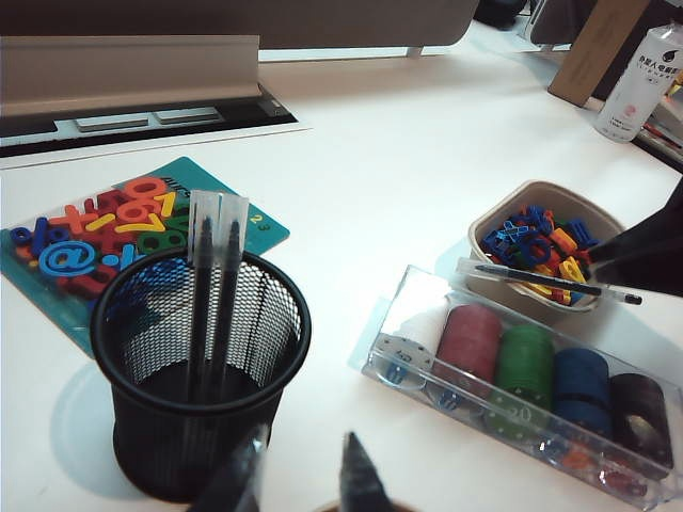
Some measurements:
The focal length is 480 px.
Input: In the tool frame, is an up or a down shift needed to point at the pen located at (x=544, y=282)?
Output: For pointing at the pen located at (x=544, y=282), the required vertical shift in gripper coordinates is down.
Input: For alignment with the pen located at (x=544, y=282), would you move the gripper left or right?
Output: In this image, the pen located at (x=544, y=282) sits on the gripper's right.
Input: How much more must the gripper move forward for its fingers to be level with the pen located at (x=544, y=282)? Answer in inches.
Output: The approach depth from the fingertips to the pen located at (x=544, y=282) is about 9.5 in.
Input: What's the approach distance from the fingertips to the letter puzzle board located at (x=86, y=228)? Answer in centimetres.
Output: Along the tool axis, the letter puzzle board located at (x=86, y=228) sits beyond the tool tip by 24.1 cm.
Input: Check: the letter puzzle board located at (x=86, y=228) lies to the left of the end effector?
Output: Yes
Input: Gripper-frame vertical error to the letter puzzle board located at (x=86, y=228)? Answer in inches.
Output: The gripper's vertical error to the letter puzzle board located at (x=86, y=228), expressed in its own frame, is 2.7 in down.
